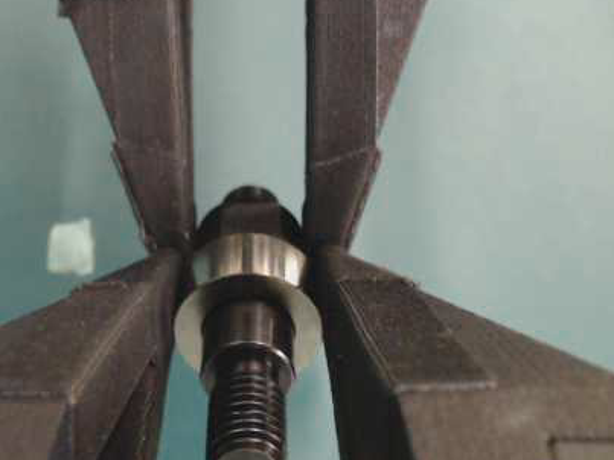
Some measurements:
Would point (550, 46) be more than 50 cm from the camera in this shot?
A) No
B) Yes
A) No
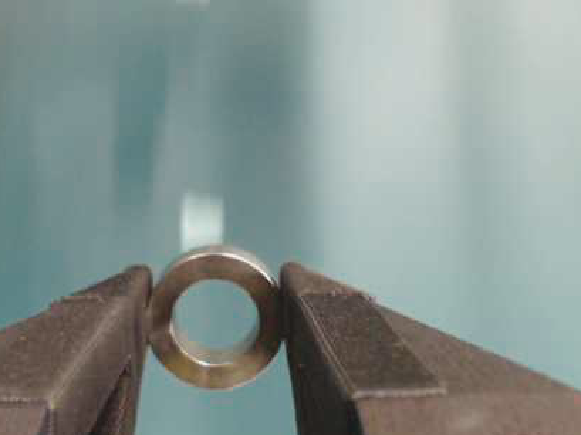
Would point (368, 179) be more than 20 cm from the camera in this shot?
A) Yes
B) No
A) Yes
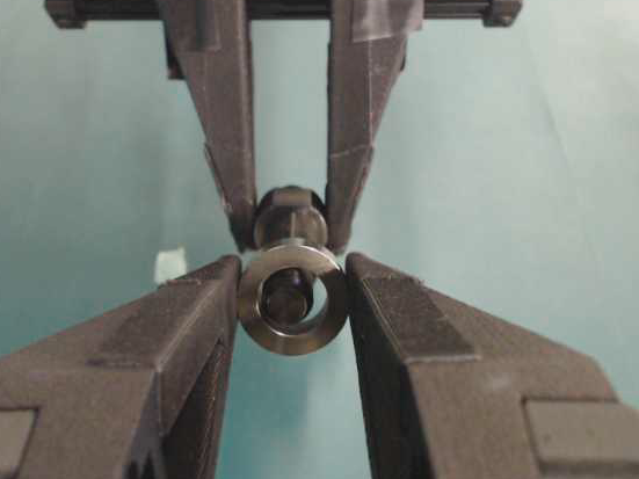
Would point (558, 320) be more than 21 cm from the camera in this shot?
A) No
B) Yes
B) Yes
